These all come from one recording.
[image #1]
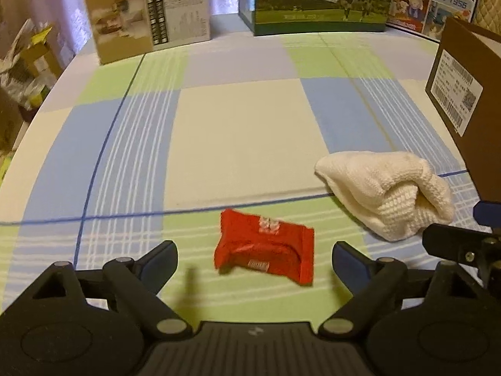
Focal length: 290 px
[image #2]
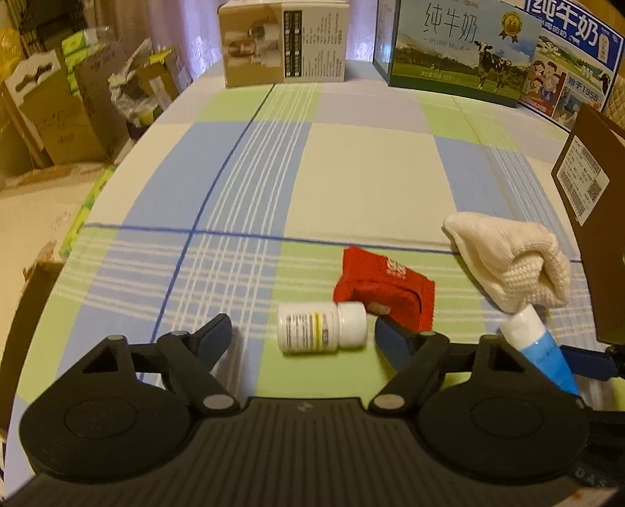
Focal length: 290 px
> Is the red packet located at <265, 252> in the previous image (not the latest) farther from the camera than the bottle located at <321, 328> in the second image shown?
Yes.
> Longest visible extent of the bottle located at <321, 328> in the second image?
5.0 cm.
